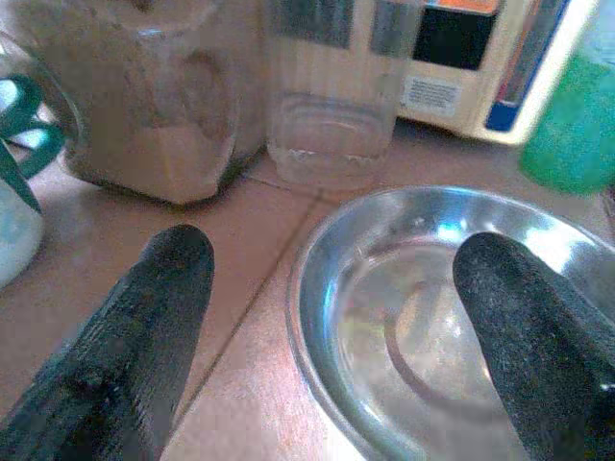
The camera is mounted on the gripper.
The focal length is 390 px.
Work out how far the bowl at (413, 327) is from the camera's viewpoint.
180 mm.
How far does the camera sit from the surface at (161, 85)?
169 mm.
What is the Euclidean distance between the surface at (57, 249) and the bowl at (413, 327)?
190 mm.
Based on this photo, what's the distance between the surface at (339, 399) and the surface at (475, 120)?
202 mm.
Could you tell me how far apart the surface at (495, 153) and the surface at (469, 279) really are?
228 mm.
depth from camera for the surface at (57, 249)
206 mm.
